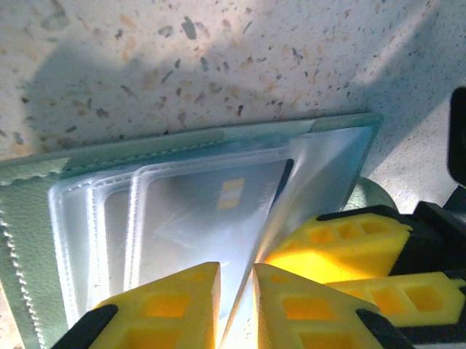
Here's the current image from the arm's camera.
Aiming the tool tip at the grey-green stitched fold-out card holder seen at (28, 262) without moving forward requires 2.0 inches to the left and 0.9 inches up.
